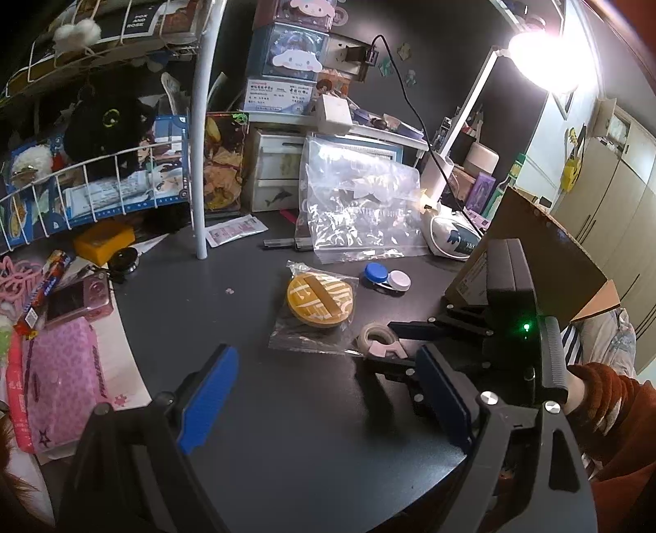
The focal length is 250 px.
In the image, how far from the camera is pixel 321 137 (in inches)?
12.04

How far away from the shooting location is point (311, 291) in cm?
25.3

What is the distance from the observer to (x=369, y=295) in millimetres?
294

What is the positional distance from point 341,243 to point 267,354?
0.176 meters

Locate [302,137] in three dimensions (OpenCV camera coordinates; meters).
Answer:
(-0.035, -0.197, 0.315)

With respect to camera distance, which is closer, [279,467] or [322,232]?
[279,467]

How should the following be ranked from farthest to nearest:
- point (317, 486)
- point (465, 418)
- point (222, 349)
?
point (317, 486), point (222, 349), point (465, 418)

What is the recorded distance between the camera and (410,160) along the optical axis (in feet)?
1.393

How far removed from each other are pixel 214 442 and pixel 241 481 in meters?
0.036

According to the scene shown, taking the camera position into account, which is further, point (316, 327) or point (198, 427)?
point (316, 327)

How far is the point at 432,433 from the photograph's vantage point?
0.182 m

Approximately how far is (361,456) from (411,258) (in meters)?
0.294

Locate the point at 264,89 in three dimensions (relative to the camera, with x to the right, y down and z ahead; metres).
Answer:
(-0.082, -0.246, 0.257)

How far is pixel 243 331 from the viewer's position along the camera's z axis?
0.724 ft

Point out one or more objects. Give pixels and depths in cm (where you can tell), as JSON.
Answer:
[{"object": "cardboard box", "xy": [533, 262], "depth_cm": 19.9}, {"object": "clear bag", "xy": [320, 301]}, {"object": "roll", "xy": [379, 340], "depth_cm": 24.2}]

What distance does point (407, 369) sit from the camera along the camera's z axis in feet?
0.625

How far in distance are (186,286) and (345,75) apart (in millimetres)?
503

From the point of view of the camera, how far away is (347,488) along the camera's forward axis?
0.139 metres
